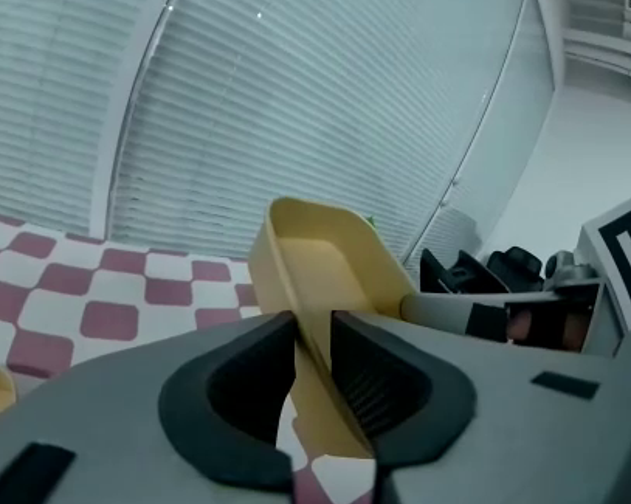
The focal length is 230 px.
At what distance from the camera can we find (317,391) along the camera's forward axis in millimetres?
119

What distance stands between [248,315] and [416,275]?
89.4 centimetres

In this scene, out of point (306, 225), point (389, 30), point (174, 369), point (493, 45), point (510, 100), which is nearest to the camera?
point (174, 369)

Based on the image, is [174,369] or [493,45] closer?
[174,369]

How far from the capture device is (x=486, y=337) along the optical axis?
118 millimetres

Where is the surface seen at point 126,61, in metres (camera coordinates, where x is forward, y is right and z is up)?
(0.218, -0.296, 0.273)

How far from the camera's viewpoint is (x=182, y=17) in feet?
0.751

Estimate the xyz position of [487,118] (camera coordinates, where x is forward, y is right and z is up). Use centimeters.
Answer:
(74.8, 73.9, 52.3)

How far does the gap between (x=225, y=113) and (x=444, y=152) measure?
747 millimetres

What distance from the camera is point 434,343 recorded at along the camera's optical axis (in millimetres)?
82

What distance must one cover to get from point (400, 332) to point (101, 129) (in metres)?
0.497

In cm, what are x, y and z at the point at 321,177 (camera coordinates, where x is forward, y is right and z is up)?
(55.8, 1.6, 18.4)

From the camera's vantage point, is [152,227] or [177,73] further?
[152,227]

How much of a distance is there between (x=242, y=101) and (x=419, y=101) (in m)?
0.507

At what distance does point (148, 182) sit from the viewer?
0.378m

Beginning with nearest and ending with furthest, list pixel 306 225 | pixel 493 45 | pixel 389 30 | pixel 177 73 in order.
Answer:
pixel 306 225 < pixel 177 73 < pixel 389 30 < pixel 493 45

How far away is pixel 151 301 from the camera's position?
34.2 cm

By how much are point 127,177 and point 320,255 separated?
16.25 inches

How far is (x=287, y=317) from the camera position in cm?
11.2

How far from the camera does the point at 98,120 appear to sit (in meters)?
0.267

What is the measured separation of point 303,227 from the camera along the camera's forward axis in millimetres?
184

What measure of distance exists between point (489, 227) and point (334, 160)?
1436 mm

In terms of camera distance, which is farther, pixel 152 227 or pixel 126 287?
pixel 152 227
